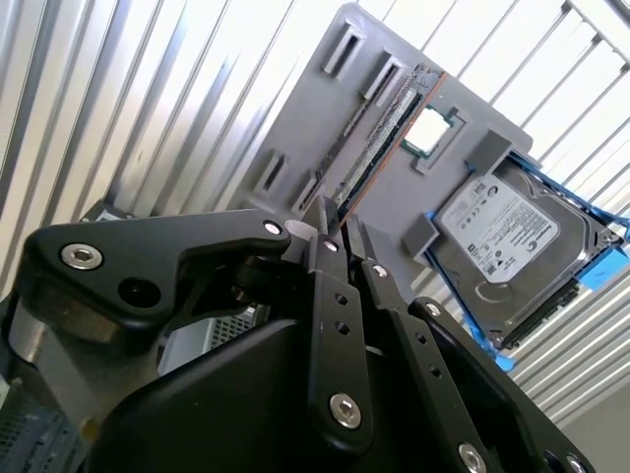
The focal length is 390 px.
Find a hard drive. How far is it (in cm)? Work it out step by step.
Position in the image: (510, 250)
Edges: (462, 302), (561, 195)
Span in the image = √((561 − 462)² + (302 − 195)²) = 146 px
Real span ≈ 10.0 cm
Depth = focal length × real span / span in the image = 390 × 10.0 / 146 = 26.7 cm
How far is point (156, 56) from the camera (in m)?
0.294
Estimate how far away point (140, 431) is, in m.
0.052
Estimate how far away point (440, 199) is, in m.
0.363
